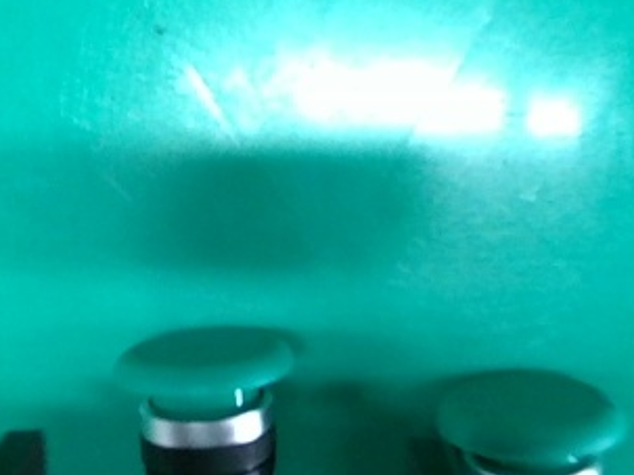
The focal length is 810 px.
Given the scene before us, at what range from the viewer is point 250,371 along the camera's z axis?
180mm

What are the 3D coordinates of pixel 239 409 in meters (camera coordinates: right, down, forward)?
(-0.016, 0.036, 0.174)

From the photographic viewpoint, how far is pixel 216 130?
192 mm

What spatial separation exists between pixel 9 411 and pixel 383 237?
0.333 ft

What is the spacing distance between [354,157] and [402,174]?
0.012 m

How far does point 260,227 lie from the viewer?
194 mm

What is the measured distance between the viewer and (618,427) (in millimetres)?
183

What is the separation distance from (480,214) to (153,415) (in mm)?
87

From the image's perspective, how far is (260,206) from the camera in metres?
0.194

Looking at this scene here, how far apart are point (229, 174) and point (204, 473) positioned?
0.068 m

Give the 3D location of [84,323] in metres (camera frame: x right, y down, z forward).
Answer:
(-0.057, 0.021, 0.197)

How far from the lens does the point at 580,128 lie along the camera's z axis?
0.190m

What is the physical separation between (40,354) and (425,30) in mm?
122

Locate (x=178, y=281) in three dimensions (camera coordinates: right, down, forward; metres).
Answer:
(-0.033, 0.010, 0.196)

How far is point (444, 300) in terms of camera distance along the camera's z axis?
195mm

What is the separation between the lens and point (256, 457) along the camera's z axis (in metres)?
0.174

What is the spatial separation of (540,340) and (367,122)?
6.6cm

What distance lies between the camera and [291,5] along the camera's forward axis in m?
0.188
